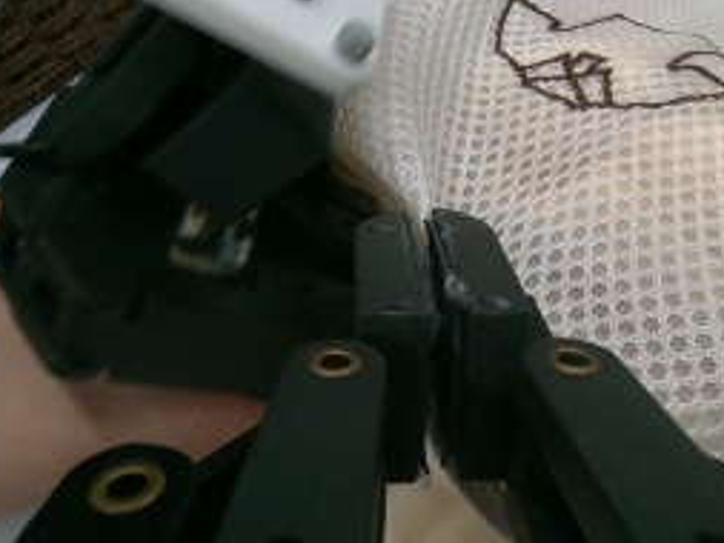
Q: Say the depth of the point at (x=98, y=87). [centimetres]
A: Maybe 11 centimetres.
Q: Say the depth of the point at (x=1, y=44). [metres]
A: Its depth is about 0.28 metres.
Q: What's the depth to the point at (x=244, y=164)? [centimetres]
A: Around 11 centimetres.
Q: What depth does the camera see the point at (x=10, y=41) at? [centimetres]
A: 29 centimetres from the camera.
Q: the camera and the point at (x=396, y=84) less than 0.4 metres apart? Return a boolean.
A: True
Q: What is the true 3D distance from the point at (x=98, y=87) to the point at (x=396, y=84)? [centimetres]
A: Somewhere around 8 centimetres.
